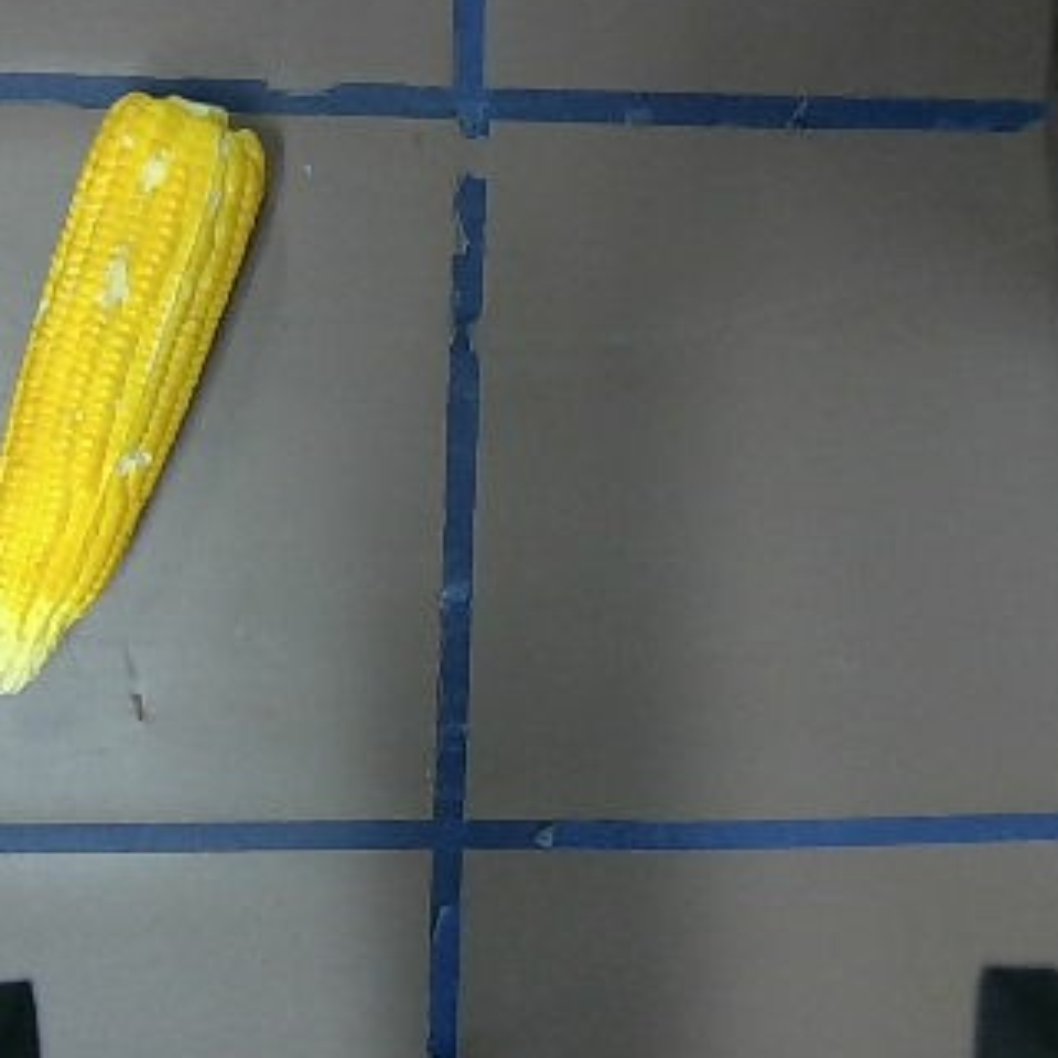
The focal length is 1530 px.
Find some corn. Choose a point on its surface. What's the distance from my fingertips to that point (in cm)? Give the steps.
Where the fingertips would meet: pixel (494, 1010), depth ≈ 16.0 cm
Corn: pixel (173, 183), depth ≈ 43.2 cm
Ahead = object depth - fingertip depth = 43.2 - 16.0 = 27.2 cm
Right of the fingertips ≈ -7.1 cm
Down from the fingertips ≈ -13.5 cm
Total distance = √(ahead² + right² + down²) = √(27.2² + (-7.1)² + (-13.5)²) = 31.2 cm
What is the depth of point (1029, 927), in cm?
53.2
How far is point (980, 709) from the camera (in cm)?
51.8
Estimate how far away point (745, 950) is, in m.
0.526
